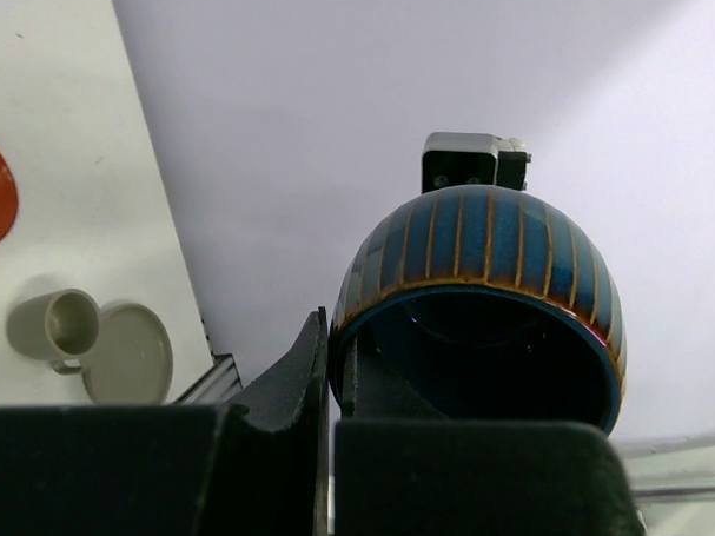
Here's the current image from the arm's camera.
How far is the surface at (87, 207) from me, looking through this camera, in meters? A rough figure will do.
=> That's 0.55 m.
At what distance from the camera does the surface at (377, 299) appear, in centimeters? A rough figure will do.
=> Roughly 11 cm.
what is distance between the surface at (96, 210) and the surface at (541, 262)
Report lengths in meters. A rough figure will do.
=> It comes to 0.58 m.
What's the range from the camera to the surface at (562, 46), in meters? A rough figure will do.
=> Roughly 0.61 m from the viewpoint.
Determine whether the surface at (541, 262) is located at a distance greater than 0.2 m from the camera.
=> No.
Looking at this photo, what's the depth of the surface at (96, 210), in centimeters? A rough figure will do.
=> The camera is 56 cm from the surface at (96, 210).
